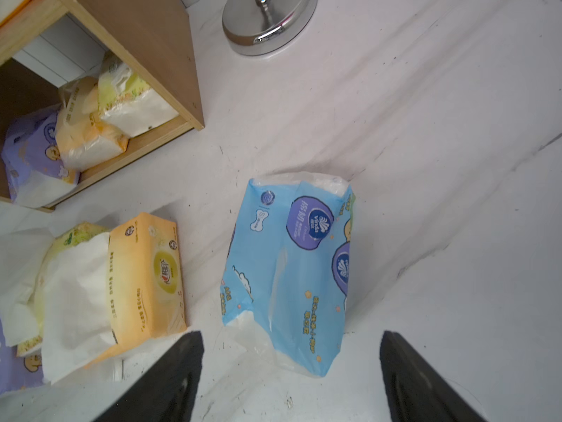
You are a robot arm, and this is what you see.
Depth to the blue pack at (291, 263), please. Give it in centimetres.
~17.6 centimetres
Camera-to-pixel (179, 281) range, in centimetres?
~26.9 centimetres
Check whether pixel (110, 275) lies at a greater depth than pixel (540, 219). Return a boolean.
true
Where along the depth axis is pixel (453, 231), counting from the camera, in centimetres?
~19.3 centimetres
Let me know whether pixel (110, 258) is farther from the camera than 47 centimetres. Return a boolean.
false
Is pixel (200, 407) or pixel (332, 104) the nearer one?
pixel (200, 407)
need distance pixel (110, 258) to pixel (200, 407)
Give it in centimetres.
~16.1 centimetres
